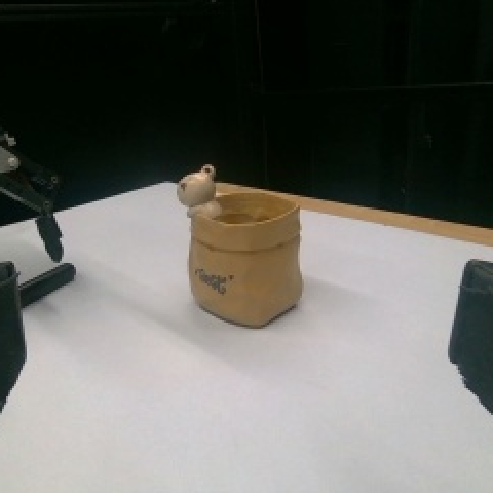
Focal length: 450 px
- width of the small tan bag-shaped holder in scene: 76mm
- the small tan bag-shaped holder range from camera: 287mm
